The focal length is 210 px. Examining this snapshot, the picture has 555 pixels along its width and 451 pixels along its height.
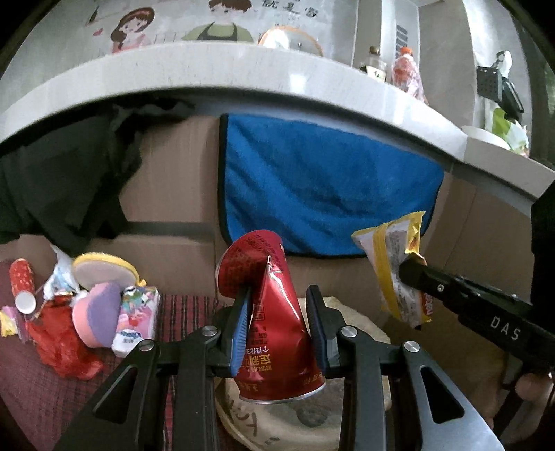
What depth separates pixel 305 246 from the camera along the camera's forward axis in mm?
279

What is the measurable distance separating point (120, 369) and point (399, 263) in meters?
0.174

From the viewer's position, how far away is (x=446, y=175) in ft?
0.975

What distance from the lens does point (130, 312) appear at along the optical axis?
218 mm

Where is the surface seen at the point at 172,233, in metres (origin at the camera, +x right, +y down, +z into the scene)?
(-0.139, 0.000, 0.256)

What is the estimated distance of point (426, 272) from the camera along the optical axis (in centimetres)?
12.2

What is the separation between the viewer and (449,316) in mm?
300

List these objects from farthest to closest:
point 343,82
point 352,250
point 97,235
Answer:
point 352,250, point 97,235, point 343,82

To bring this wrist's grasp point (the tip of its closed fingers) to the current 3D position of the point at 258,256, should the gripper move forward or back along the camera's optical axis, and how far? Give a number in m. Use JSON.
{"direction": "back", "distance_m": 0.018}

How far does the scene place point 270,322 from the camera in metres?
0.095

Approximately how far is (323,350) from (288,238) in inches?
7.87

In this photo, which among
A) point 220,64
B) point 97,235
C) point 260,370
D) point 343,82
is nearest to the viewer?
point 260,370

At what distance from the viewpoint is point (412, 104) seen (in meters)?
0.202

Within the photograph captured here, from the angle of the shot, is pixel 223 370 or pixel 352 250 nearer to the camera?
pixel 223 370

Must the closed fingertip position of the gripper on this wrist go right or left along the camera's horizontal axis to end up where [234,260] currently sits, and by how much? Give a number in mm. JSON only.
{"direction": "left", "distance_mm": 25}

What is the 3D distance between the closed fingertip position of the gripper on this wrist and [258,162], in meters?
0.145

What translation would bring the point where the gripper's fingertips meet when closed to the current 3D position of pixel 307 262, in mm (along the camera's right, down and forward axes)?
(43, 7, 185)

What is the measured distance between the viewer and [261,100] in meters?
0.200

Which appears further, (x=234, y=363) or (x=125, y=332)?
(x=125, y=332)

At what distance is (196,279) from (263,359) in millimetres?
233

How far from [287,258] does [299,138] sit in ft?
0.535

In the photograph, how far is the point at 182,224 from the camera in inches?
9.89

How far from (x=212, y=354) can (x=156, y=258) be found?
0.804 feet

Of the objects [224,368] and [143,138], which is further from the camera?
[143,138]

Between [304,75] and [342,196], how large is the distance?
15.4 centimetres

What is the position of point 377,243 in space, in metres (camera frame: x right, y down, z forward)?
(0.074, 0.007, 0.148)

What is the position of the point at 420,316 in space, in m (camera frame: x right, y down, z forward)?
(0.114, 0.065, 0.133)
